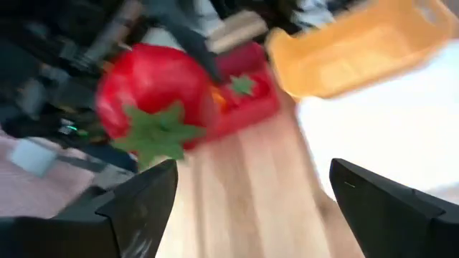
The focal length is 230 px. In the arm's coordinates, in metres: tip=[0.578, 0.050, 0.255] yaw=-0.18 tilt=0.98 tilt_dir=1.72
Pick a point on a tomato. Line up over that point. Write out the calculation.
Tomato: pixel (147, 90)
Where the gripper would land: (324, 234)
Offset right in the picture ≈ -0.035 m
Offset up in the picture ≈ 0.029 m
Picture right, in the arm's axes = (cos(yaw), sin(yaw)) = (cos(-0.18), sin(-0.18)) = (0.984, -0.179)
Picture up, in the arm's axes = (-sin(yaw), cos(yaw)) = (0.179, 0.984)
Move = offset right × picture right + offset up × picture up = -0.035 × (0.984, -0.179) + 0.029 × (0.179, 0.984) = (-0.029, 0.035) m
Target = tip + move = (0.578, 0.050) + (-0.029, 0.035) = (0.549, 0.085) m
Distance to move = √((-0.029)² + 0.035²) = 0.045 m
Lined up already (within 0.02 m)? 0.045 ≥ 0.02, so no
